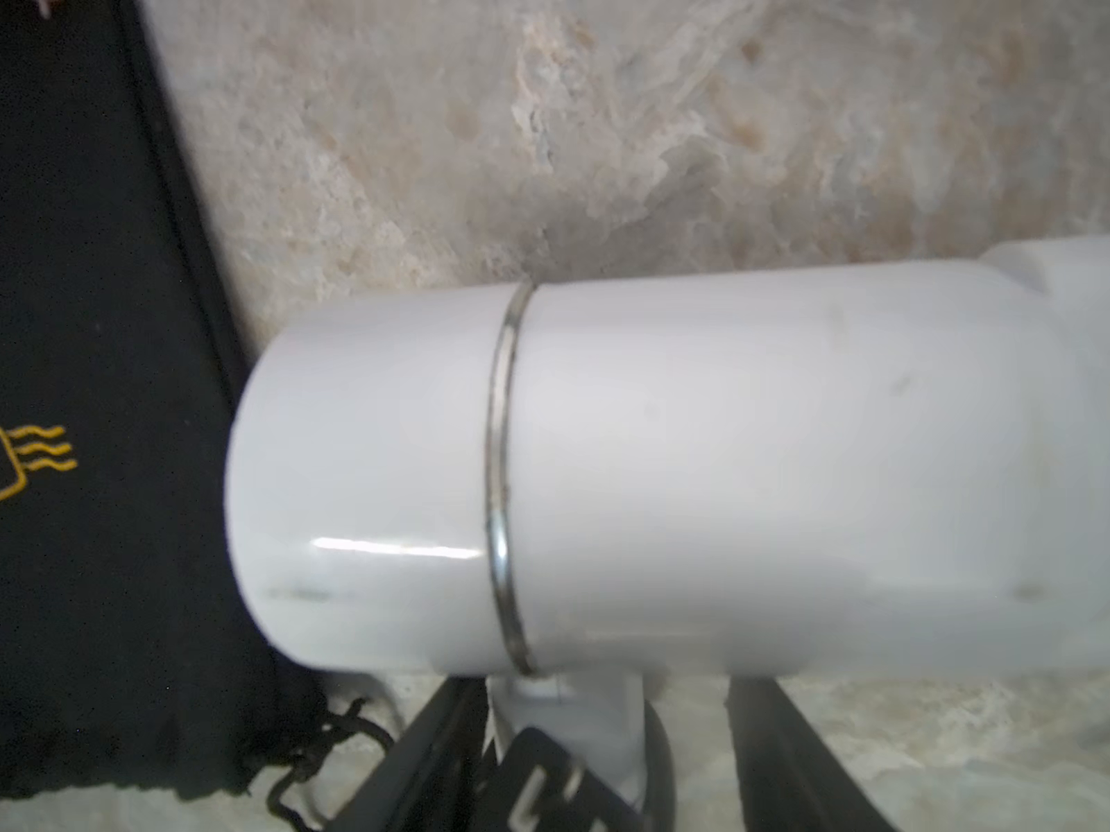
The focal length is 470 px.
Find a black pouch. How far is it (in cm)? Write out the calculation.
Position in the image: (137, 686)
Edges: (150, 59), (150, 786)
Span in pixels = 786 - 59 = 727 px
Actual span ≈ 18.9 cm
Distance from the camera = focal length × actual span / span in pixels = 470 × 18.9 / 727 = 12.2 cm
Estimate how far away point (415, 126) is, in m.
0.11
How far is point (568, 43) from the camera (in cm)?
10.8
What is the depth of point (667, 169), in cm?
10.9
